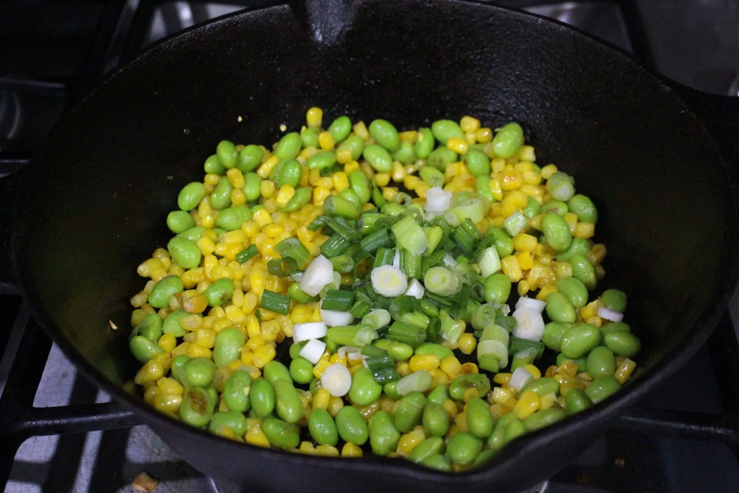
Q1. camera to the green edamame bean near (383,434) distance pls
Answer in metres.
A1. 0.349 metres

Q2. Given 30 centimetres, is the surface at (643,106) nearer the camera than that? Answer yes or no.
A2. No

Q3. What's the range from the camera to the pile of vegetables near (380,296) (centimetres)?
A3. 38.2 centimetres

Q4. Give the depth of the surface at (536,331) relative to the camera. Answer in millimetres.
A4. 385 millimetres

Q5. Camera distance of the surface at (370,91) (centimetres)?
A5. 44.8 centimetres

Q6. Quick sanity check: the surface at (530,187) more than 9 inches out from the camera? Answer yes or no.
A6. Yes

